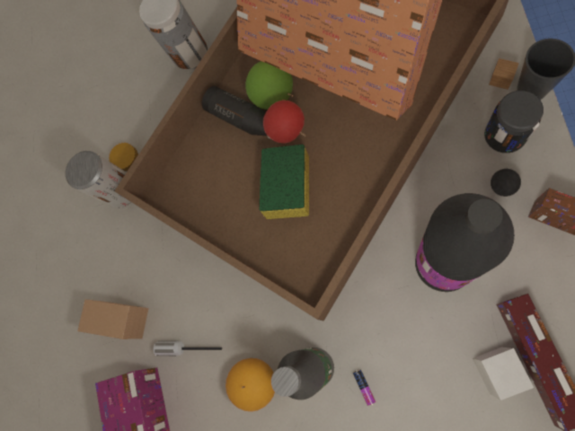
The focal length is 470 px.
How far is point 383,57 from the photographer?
642 mm

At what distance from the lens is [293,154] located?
76.1cm

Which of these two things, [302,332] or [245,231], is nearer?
[302,332]

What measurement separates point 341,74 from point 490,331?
0.438m

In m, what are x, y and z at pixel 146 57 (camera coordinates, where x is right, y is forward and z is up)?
(-0.279, 0.932, 0.314)

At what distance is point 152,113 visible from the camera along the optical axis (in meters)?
0.898

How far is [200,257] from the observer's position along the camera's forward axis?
0.808 meters

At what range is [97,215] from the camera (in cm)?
86.7

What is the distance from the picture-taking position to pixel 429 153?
77.3 cm

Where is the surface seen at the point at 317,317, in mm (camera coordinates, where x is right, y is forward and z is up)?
(43, 670, -145)

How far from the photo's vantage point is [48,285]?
85.3 centimetres

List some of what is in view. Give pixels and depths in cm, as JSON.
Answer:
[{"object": "bottle", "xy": [234, 110], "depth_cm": 80.6}, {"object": "ball", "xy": [506, 182], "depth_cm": 69.7}, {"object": "block", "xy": [502, 373], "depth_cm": 61.4}, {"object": "screwdriver", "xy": [176, 348], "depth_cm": 75.4}]

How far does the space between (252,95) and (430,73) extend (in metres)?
0.307

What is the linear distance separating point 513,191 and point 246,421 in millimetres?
535

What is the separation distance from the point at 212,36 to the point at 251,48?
0.173 m

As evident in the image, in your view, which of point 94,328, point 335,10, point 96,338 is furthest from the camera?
point 96,338

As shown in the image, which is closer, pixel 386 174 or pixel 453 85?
pixel 453 85

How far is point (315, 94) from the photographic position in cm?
83.6
